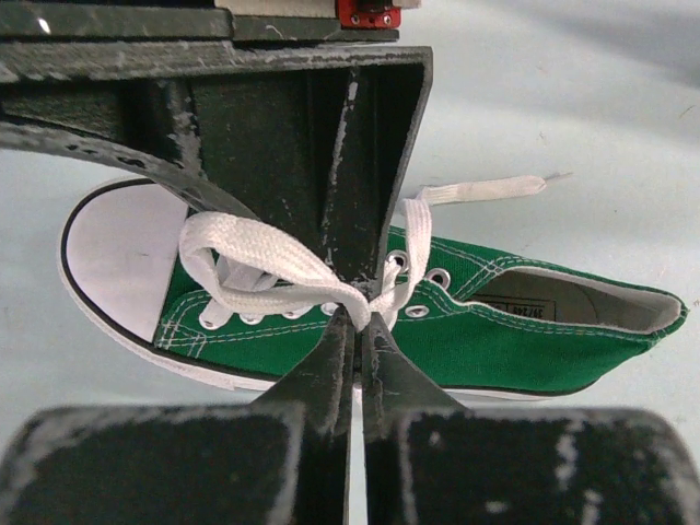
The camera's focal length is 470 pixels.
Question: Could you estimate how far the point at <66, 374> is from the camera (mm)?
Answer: From the viewpoint of this photo, the point at <66, 374> is 226 mm away.

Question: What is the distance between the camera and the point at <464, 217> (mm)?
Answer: The depth of the point at <464, 217> is 257 mm.

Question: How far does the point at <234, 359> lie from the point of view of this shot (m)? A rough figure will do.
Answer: The point at <234, 359> is at a depth of 0.20 m.

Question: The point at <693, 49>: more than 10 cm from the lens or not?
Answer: Yes

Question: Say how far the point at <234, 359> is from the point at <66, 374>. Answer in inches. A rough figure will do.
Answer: As the crow flies, the point at <234, 359> to the point at <66, 374> is 3 in.

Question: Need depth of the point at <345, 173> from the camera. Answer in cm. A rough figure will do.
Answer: The distance between the lens and the point at <345, 173> is 12 cm.

